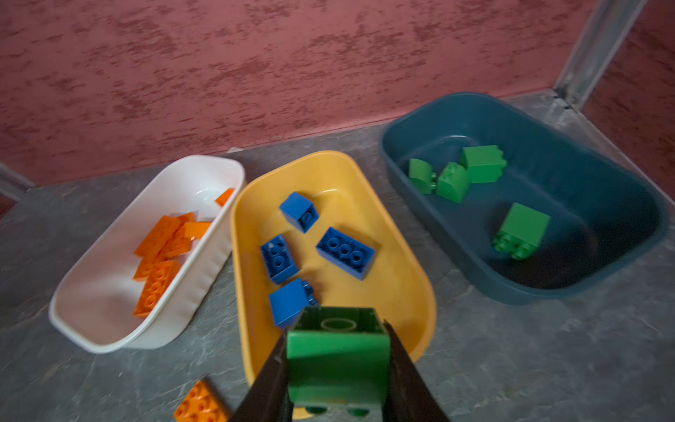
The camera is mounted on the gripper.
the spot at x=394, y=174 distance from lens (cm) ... 27.9
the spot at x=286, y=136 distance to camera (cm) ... 49.0
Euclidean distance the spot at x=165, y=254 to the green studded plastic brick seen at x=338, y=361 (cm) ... 36.2
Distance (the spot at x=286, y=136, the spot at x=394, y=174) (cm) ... 28.7
